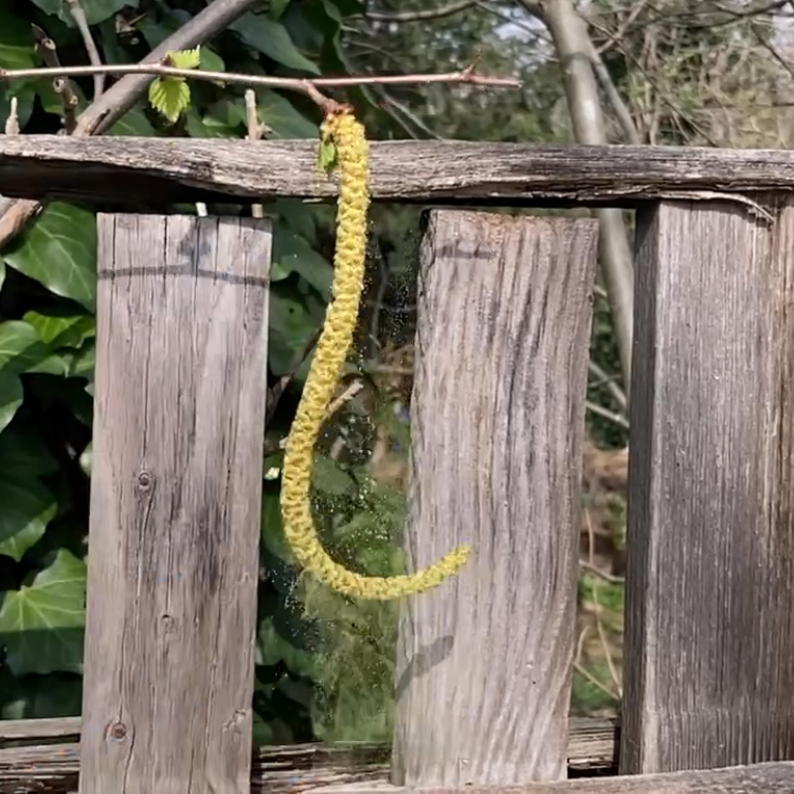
> Guess how far the vertical wooden plank at column 717, row 484 is from the lens. In mm, please.
537
> Guess how far the point at column 751, row 224 is from the lens. In mm, please.
533
> Guess how far the yellow catkin is from the lens. In mm, please.
501
> Guess how far the point at column 17, row 149 is from the lens. In mm, please.
491
